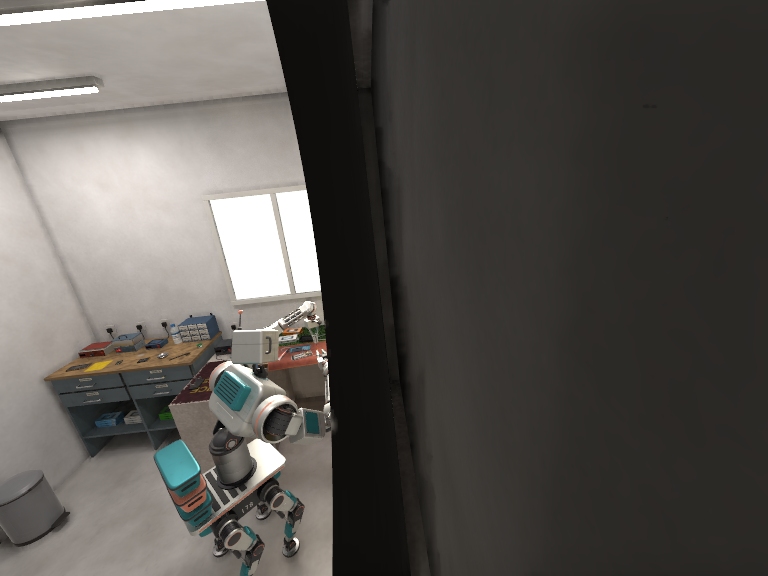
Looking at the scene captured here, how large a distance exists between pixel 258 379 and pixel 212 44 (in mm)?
1598

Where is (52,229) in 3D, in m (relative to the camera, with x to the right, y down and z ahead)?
(-2.626, -0.463, 2.463)

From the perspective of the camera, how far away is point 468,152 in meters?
0.291

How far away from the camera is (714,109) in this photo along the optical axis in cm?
8.5

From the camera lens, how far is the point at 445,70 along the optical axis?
33.6cm

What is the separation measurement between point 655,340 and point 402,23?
699mm

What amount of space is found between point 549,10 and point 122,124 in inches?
121.01

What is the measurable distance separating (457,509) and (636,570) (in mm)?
519

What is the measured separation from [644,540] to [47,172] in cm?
356.7

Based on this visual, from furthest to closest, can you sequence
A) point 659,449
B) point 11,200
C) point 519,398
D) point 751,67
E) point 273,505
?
point 11,200, point 273,505, point 519,398, point 659,449, point 751,67

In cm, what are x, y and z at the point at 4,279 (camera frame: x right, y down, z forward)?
(-262.4, -5.9, 215.0)

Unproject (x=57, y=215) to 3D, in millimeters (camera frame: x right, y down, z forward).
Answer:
(-2554, -567, 2432)

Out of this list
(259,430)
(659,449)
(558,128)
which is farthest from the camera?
(259,430)

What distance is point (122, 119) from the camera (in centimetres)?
224.6

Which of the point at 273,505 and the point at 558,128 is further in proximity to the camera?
the point at 273,505

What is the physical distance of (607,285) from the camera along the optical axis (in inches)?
5.21

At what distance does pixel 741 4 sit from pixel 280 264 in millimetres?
2736

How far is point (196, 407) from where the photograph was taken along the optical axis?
6.636 feet

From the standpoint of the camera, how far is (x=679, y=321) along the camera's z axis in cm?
10.2

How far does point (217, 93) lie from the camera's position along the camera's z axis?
2.117 m

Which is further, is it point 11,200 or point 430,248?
point 11,200

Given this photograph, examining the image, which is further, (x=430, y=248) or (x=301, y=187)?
(x=301, y=187)

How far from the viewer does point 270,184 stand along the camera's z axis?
7.983 ft
